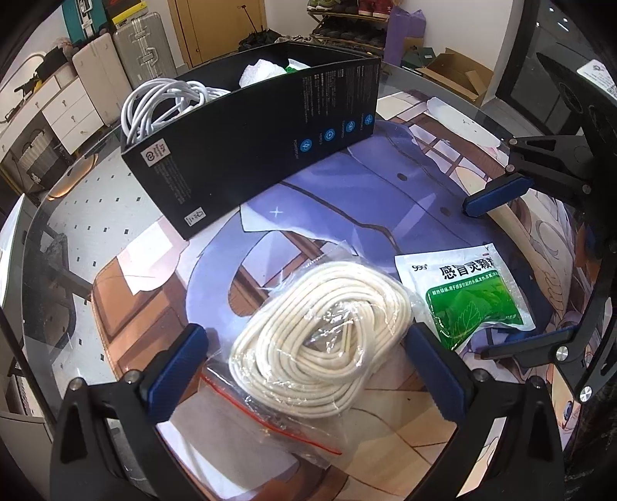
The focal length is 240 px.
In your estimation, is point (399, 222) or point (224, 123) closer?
point (224, 123)

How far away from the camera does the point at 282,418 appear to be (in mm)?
91

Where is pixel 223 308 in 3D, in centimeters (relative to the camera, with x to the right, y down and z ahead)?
(-4.6, 2.9, 12.2)

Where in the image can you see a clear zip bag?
(322, 339)

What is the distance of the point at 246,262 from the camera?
0.440ft

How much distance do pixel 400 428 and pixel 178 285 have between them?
0.149 m

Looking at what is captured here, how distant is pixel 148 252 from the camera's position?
139mm

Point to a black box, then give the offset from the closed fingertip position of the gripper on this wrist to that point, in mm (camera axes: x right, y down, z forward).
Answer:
(251, 143), offset (-32, -99, -9)

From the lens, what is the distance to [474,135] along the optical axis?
20.2 cm

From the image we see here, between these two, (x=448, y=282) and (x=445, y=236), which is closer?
(x=448, y=282)

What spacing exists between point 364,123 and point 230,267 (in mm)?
151

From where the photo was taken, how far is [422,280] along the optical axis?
0.121 metres

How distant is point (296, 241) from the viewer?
0.458 feet

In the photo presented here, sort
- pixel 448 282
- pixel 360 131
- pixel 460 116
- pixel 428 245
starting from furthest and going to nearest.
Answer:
pixel 460 116
pixel 360 131
pixel 428 245
pixel 448 282

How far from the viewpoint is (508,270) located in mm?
116

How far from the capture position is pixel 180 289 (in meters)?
0.127

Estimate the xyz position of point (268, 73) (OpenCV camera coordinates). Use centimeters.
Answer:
(-3.0, -14.0, 14.0)

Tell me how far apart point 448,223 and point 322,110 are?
0.115m

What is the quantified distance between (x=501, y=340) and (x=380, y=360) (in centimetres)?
9.2
